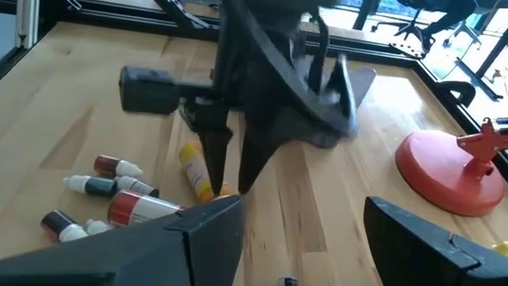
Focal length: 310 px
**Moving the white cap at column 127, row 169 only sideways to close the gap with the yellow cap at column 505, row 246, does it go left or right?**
right

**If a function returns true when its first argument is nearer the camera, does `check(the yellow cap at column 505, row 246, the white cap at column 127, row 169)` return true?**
yes

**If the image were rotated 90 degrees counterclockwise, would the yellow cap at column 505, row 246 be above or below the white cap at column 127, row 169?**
above

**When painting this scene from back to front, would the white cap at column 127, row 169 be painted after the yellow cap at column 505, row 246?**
no

